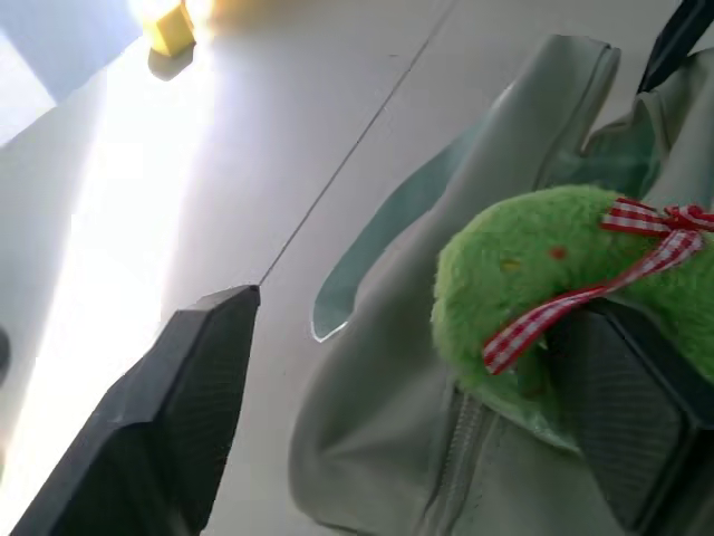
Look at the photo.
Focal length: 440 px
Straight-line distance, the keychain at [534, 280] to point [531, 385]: 0.023 meters.
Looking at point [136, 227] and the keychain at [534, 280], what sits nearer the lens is the keychain at [534, 280].
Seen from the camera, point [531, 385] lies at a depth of 0.094 meters.
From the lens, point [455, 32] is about 0.481 meters away.
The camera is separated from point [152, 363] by 0.066 meters.
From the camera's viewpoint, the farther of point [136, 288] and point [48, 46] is point [48, 46].
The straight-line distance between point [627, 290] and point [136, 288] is 0.339 meters.
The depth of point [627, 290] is 0.088 meters.
